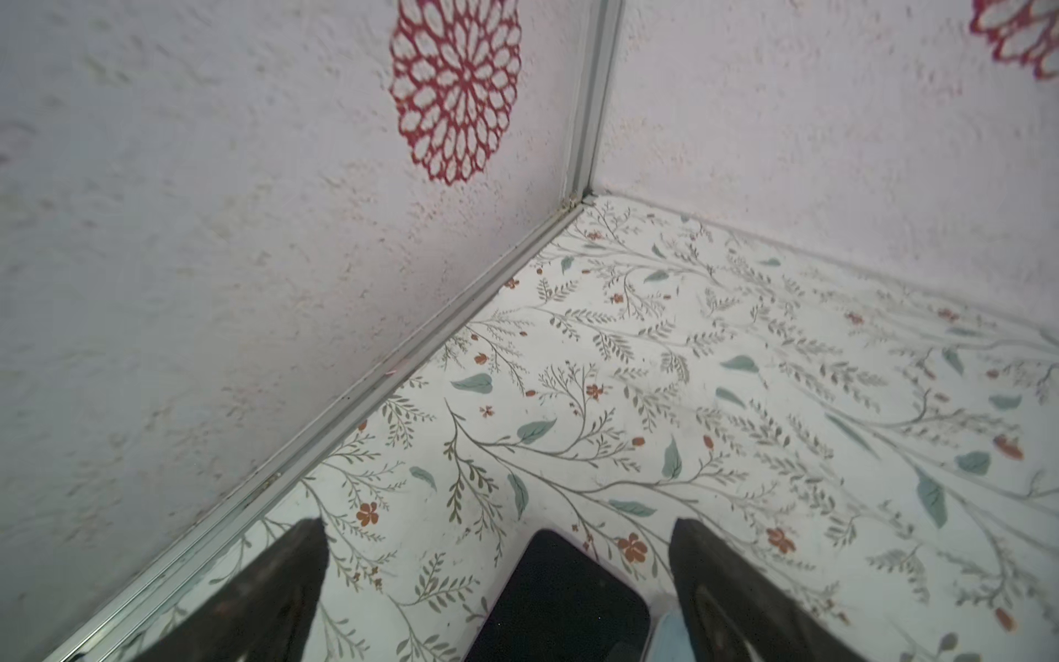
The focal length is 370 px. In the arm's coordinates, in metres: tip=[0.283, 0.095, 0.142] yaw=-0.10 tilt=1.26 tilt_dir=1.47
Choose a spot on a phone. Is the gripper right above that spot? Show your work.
Phone: at (568, 612)
Where the gripper would land: (494, 638)
Gap right in the image ≈ 0.039 m
Gap up in the image ≈ 0.010 m
Image right, in the arm's axes = (cos(yaw), sin(yaw)) = (cos(-0.10), sin(-0.10)) = (0.995, -0.100)
Image up, in the arm's axes = (-sin(yaw), cos(yaw)) = (0.100, 0.995)
Move = gap right × image right + gap up × image up = 0.039 × (0.995, -0.100) + 0.010 × (0.100, 0.995) = (0.040, 0.006) m
Target = tip + move = (0.283, 0.095) + (0.040, 0.006) = (0.323, 0.101) m
Distance to move = √(0.040² + 0.006²) = 0.040 m
Lined up (within 0.02 m)? 0.040 ≥ 0.02, so no
